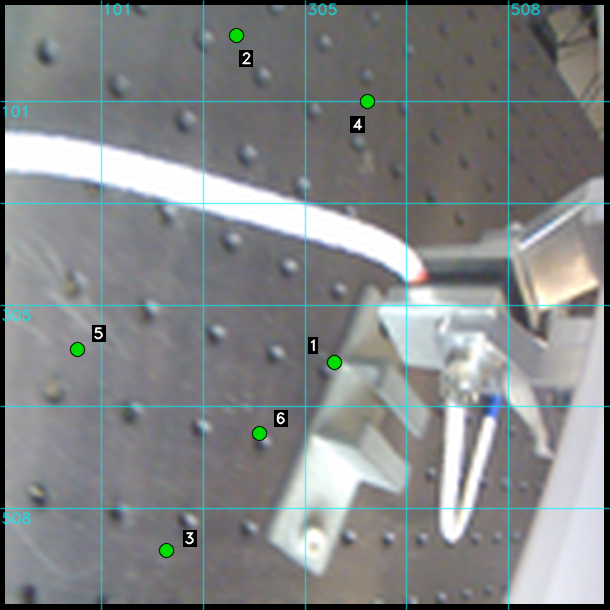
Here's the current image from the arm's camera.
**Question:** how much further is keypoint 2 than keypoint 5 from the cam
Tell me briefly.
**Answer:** Just about 3.4cm.

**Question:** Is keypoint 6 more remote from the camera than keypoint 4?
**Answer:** nope

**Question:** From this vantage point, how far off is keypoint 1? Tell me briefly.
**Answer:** Looks like 20.1cm.

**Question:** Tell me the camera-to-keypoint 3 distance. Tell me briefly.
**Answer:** 15.8cm from the camera.

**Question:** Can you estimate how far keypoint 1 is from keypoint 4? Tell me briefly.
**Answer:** It comes to 8.9cm.

